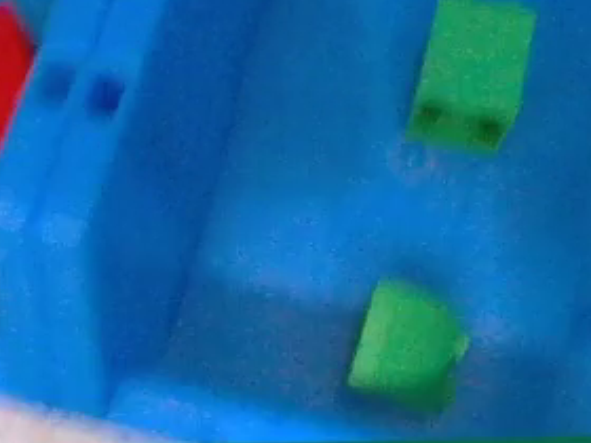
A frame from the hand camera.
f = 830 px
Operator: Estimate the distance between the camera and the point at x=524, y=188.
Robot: 281 mm
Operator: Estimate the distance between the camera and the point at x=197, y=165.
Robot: 245 mm
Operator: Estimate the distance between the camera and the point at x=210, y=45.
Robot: 227 mm
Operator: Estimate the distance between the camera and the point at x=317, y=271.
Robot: 273 mm
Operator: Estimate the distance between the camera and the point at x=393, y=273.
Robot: 273 mm
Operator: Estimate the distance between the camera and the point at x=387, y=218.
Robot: 278 mm
